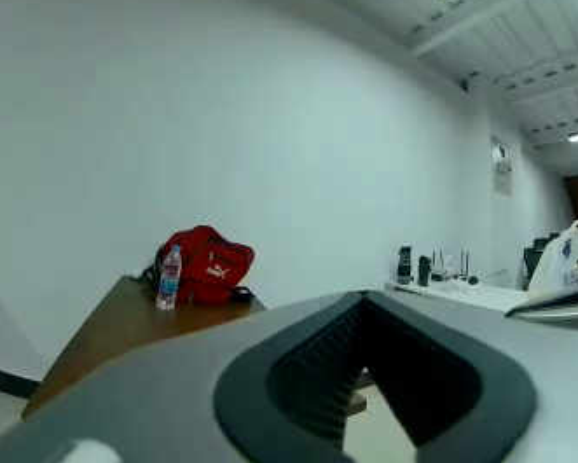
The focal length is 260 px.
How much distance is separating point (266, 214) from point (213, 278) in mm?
464

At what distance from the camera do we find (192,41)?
1.176 meters

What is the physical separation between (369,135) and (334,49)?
2.142 ft

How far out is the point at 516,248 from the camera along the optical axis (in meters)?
2.291

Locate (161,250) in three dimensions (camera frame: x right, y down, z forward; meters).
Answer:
(-0.532, 0.092, 1.118)

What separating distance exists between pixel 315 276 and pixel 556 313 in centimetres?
143.6

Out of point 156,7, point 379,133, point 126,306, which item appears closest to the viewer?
point 126,306

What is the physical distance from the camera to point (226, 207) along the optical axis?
4.409ft

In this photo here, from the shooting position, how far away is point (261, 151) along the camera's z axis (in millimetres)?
1379

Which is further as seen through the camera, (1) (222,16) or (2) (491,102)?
(2) (491,102)

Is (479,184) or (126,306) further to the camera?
(479,184)

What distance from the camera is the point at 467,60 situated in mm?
1850

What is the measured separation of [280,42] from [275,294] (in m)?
1.463

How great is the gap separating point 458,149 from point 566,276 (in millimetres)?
1615

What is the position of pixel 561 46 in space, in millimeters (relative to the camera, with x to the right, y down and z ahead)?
(2468, -1615, 1195)

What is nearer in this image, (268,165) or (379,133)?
(268,165)

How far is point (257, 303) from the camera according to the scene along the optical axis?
118.2cm

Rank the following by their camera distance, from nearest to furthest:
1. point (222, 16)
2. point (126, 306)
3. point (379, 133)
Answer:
point (126, 306) → point (222, 16) → point (379, 133)

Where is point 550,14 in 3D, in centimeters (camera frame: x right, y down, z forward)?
(203.8, -166.1, 96.0)

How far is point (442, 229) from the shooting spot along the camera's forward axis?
1989 mm

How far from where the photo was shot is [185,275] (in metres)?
1.049

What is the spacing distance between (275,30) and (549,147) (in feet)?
15.687

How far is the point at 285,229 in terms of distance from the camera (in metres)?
1.467
